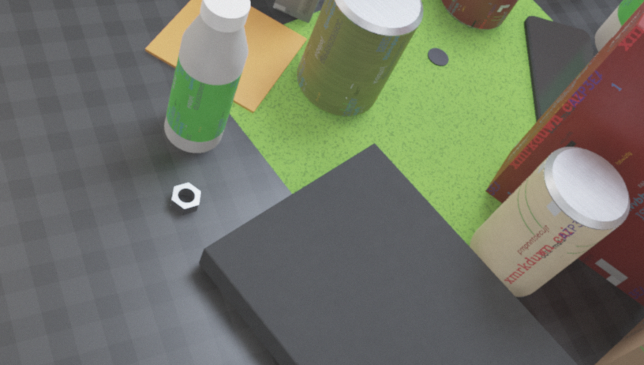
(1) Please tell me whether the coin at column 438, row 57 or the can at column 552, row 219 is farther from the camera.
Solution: coin
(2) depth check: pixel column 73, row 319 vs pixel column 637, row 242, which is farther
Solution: pixel column 637, row 242
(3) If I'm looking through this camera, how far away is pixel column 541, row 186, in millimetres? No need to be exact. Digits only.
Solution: 507
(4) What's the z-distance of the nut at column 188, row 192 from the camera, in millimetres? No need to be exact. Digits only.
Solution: 550
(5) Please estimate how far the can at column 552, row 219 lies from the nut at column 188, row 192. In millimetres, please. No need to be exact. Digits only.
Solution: 259
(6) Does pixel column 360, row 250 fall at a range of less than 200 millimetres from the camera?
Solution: no
